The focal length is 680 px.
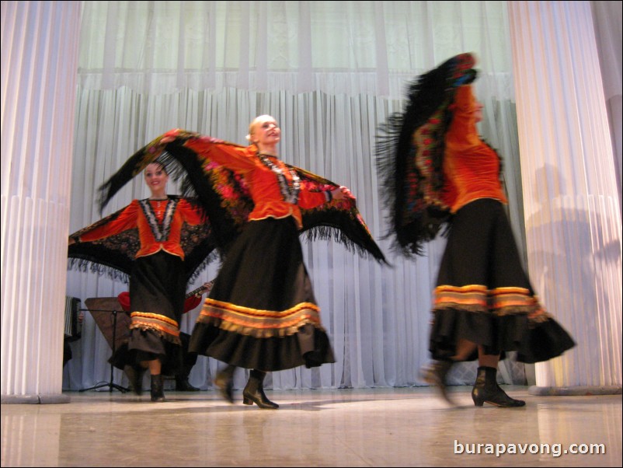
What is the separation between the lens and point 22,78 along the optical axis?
368 cm

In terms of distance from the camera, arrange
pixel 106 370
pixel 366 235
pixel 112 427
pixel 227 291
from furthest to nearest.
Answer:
pixel 106 370, pixel 366 235, pixel 227 291, pixel 112 427

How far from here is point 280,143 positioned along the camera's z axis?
6.58m

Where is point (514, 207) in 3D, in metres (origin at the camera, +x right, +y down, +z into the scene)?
(1.94, -0.25, 6.53)

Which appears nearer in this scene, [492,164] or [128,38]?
[492,164]

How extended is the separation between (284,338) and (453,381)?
3407 millimetres

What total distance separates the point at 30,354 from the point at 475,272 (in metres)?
2.34

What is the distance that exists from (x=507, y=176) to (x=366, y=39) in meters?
1.95

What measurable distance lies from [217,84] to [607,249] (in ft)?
13.3

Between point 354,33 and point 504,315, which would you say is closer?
point 504,315

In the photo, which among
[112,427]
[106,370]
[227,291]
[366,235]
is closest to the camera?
[112,427]

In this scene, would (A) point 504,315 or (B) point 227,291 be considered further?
(B) point 227,291

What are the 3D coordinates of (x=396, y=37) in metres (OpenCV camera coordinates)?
(0.86, -1.98, 6.88)

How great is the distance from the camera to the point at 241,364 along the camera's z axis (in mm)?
3314

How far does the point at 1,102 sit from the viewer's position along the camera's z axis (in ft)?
11.3

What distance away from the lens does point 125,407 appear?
142 inches

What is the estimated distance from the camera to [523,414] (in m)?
2.52

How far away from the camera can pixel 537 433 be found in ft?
6.22

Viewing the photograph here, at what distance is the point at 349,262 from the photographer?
6.36 meters

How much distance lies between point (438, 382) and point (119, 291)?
4092 millimetres

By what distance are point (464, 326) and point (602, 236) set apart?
136 cm

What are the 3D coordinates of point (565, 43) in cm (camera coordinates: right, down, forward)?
(151, -113, 405)

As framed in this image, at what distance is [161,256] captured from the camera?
459 centimetres
